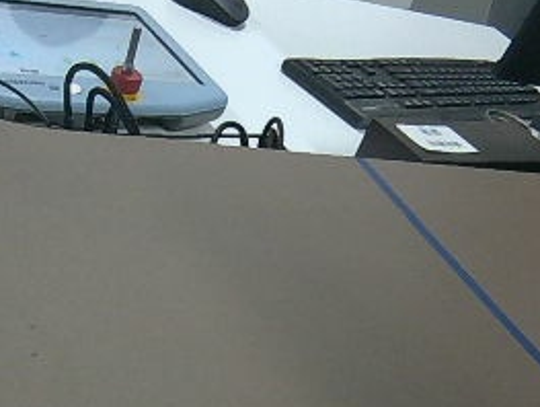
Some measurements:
Measured from the camera, the point at (x=228, y=220) sits behind the point at (x=126, y=321) by 0.13 m.
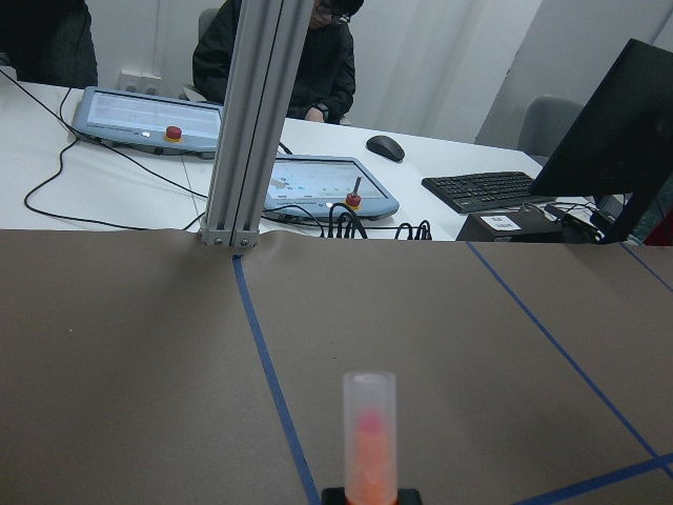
Measured from the camera, the point at (x=8, y=101) sits behind the point at (x=144, y=260) by 0.41 m.
